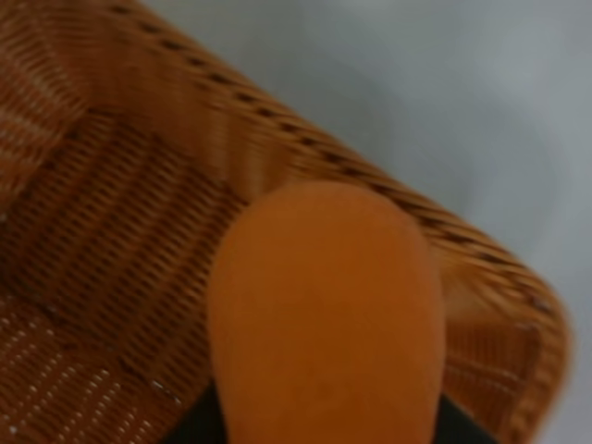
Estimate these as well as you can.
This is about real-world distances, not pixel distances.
The estimated distance from the spot at (560, 279) to the spot at (485, 24) is 0.151 meters.
By my estimate, the spot at (575, 207) is 0.322 meters from the camera.
The spot at (538, 248) sits 0.319 meters from the camera.
The actual distance between the spot at (499, 160) and the spot at (538, 248) is close to 0.054 meters.
